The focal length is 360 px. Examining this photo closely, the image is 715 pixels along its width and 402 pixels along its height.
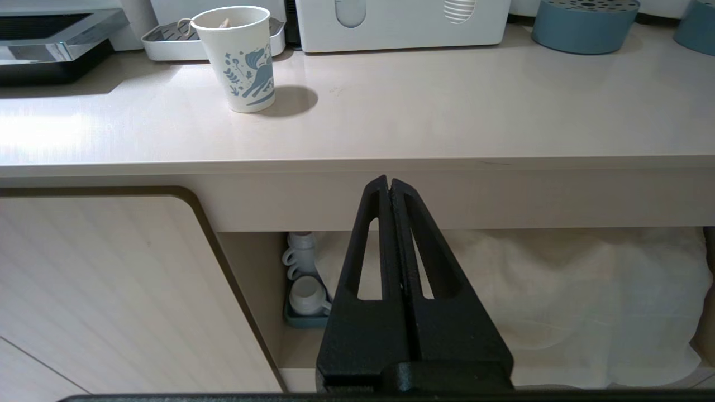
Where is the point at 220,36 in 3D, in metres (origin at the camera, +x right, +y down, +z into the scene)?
(-0.128, -0.152, 0.332)

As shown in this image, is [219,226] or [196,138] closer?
[196,138]

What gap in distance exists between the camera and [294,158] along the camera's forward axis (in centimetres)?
33.5

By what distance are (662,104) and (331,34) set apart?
1.307 ft

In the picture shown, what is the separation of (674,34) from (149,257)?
2.587 feet

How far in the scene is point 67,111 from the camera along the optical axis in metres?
0.417

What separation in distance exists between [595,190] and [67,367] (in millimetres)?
877

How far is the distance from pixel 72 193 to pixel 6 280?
219 millimetres

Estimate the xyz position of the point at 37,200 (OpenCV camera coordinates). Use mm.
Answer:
(-331, -2, 369)

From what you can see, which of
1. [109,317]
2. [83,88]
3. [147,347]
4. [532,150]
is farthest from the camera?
[147,347]

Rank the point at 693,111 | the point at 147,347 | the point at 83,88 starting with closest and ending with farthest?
the point at 693,111 → the point at 83,88 → the point at 147,347

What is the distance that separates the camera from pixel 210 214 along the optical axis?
39.7 cm

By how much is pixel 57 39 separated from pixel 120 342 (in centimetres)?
44.8

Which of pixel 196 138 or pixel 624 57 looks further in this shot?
pixel 624 57

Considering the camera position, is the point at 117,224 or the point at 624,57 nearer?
the point at 117,224

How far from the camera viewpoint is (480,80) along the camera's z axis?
0.442m

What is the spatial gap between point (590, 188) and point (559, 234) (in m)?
0.297

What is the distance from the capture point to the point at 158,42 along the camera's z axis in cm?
48.5

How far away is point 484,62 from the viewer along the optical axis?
18.90 inches

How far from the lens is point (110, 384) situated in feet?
2.211

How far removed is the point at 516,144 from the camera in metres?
0.344

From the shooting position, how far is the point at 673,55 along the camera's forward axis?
481 mm

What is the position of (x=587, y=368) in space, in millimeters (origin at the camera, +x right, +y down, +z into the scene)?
(419, 308, 662)
